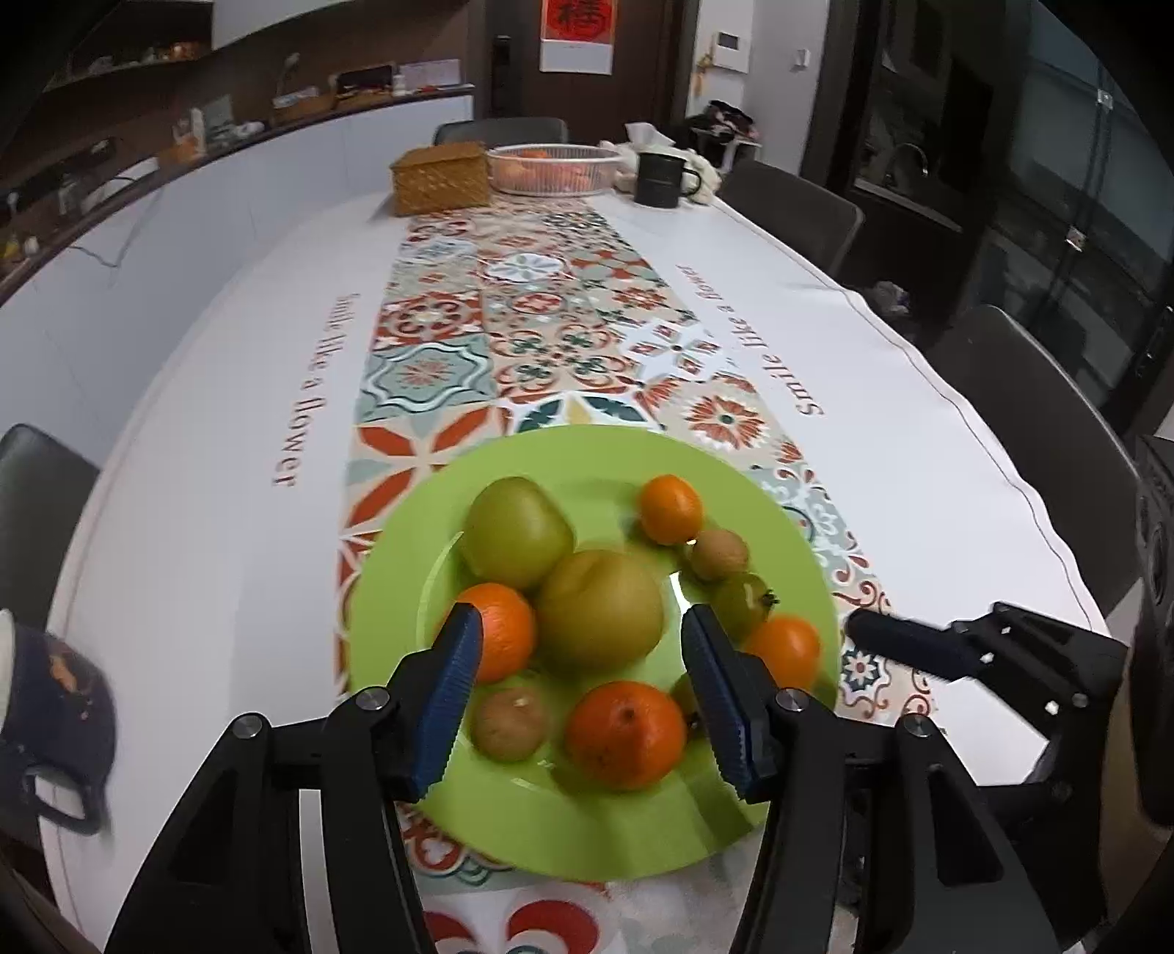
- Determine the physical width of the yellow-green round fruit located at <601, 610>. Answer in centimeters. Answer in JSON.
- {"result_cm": 4.8}
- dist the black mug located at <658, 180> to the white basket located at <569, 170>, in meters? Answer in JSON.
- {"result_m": 0.153}
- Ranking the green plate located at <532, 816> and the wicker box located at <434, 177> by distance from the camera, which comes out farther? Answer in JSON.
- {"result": "wicker box"}
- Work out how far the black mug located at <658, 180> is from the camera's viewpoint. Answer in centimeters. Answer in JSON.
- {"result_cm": 61.5}
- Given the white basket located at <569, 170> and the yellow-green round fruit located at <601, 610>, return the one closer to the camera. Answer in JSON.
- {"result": "yellow-green round fruit"}
